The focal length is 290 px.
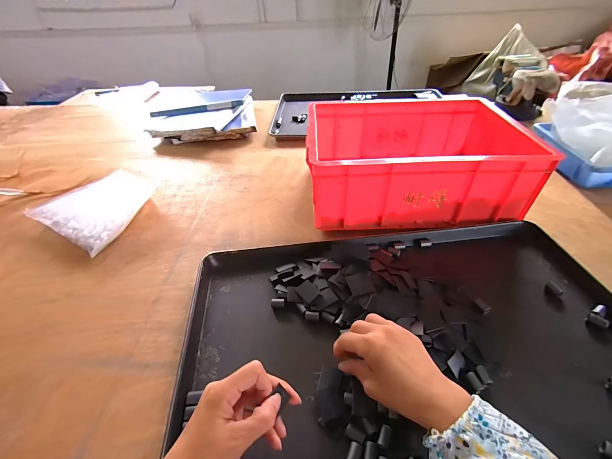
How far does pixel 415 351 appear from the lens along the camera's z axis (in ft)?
0.984

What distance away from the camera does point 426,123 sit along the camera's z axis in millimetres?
716

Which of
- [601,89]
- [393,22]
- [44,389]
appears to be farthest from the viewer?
[393,22]

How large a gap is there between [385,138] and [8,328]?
0.801 metres

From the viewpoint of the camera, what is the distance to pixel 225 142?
90.2cm

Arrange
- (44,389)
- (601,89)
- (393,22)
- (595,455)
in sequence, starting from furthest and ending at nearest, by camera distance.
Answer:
(393,22) → (601,89) → (44,389) → (595,455)

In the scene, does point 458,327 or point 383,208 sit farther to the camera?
point 383,208

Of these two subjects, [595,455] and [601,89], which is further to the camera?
[601,89]

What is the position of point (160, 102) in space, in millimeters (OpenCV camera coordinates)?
(-714, -624, 1444)

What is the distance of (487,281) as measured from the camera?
18.66 inches

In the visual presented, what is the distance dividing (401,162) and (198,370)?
16.62 inches

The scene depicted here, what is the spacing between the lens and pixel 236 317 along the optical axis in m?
0.438

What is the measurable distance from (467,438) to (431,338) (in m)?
0.142

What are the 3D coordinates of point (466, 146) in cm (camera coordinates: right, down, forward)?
(39.7, -20.5, 73.1)

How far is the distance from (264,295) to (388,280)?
0.192 metres

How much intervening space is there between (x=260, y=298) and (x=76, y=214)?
433mm

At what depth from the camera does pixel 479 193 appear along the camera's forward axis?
1.685ft

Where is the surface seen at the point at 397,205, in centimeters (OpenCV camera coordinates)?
(16.5, -4.3, 53.3)

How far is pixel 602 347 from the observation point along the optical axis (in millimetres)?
383

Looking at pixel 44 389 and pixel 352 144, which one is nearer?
pixel 44 389

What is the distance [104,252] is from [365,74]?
8.514 feet

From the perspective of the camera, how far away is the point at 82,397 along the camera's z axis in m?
0.363

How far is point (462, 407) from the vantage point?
25.5cm
